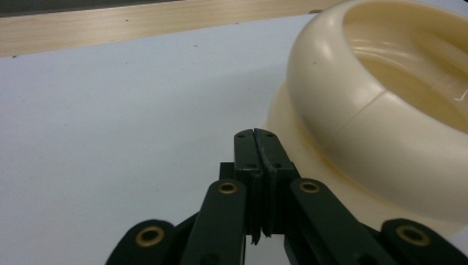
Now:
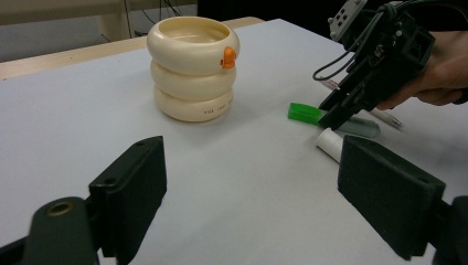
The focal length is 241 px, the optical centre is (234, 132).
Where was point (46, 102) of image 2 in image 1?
[62, 123]
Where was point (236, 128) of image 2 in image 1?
out of view
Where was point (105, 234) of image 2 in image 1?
on the gripper
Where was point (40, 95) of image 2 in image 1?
[56, 104]
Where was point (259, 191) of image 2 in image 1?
out of view
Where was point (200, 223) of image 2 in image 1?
out of view
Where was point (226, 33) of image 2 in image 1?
out of view
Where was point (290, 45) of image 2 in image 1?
out of view
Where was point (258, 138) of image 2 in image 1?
out of view
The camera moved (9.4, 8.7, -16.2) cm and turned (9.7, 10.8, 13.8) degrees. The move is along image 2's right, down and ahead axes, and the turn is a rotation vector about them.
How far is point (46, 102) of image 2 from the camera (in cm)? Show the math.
Match in image 1: (62, 123)
Lens distortion: small
With the camera's turn undone = (62, 123) rotated by (-9.7, -10.8, -13.8) degrees = (-15, 222)
Shift in y = 222 - 102 = 120 px
Pixels from centre = 222 - 132 = 90 px
Depth = (focal length * move down - pixels from centre * move ahead) / shift = (241 * 8.7 - 90 * (-16.2)) / 120 = (2096.7 - (-1458)) / 120 = 3554.7 / 120 = 29.6 cm
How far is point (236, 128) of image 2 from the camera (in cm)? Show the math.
Match in image 1: out of view, so can't triangulate
Depth ~ 30.1 cm
